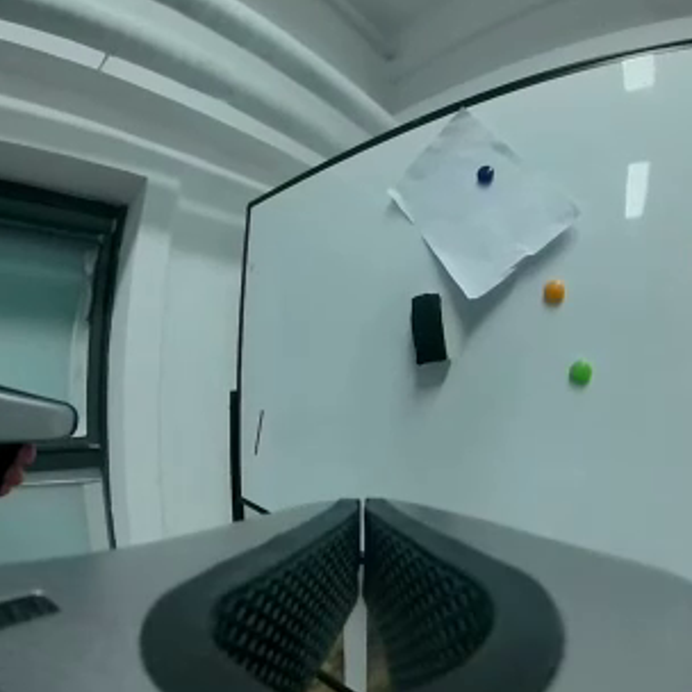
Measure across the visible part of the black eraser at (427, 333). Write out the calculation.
True size ≈ 11.1 cm
Edge pixels: (423, 294), (431, 362)
Size in the image = √((431 − 423)² + (362 − 294)²) = 68 px
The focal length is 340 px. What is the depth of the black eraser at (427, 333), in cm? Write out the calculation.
Depth = focal length × true size ÷ size in the image = 340 × 11.1 ÷ 68 = 55.5 cm
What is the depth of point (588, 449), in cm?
40.4
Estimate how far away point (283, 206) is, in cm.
89.6
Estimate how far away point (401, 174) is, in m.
0.649
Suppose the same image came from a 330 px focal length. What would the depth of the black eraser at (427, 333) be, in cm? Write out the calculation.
Depth = focal length × true size ÷ size in the image = 330 × 11.1 ÷ 68 = 53.9 cm
